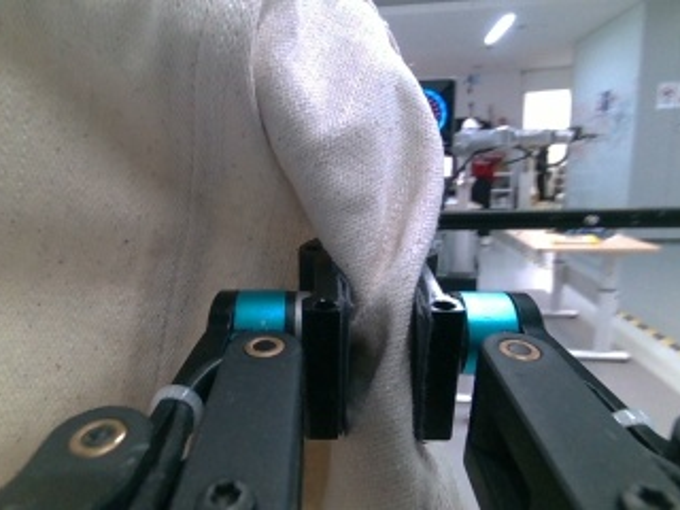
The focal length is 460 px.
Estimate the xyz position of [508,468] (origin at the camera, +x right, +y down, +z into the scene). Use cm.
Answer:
(2.5, 3.1, 6.8)

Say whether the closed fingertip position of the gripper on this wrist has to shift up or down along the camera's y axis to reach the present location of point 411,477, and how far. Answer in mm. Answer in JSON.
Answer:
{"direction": "down", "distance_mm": 34}

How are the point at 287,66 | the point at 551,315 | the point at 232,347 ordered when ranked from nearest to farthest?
the point at 232,347, the point at 287,66, the point at 551,315

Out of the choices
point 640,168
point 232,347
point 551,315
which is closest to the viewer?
point 232,347

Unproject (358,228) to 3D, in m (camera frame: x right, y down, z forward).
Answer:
(0.003, -0.005, 0.089)

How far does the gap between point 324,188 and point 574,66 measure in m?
6.81

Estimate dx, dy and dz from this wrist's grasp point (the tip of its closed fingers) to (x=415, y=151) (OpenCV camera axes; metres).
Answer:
(0.011, -0.028, -0.016)

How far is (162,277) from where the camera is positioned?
0.376ft

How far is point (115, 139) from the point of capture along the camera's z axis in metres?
0.10

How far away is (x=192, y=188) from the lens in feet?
0.37

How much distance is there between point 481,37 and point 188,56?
247.34 inches

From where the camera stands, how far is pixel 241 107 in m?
0.10

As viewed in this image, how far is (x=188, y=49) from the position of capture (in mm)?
98

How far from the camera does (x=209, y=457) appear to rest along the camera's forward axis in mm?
50

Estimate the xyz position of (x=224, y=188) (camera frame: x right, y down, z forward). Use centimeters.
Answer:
(-2.8, -1.6, 11.0)

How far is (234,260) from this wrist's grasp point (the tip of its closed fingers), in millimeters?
32

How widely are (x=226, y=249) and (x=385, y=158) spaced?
47 mm

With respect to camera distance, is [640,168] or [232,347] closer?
[232,347]

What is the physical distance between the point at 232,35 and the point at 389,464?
9.1 centimetres

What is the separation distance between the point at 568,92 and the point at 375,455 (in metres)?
6.72

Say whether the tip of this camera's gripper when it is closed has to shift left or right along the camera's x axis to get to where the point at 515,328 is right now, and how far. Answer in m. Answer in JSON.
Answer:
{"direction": "right", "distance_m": 0.026}

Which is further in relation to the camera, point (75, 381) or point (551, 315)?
point (551, 315)

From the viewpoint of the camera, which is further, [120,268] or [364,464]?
[120,268]

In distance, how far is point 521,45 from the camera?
5.69m

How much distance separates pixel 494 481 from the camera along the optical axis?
0.228ft

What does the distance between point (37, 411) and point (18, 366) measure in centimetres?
1.0

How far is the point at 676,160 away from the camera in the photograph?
17.319ft
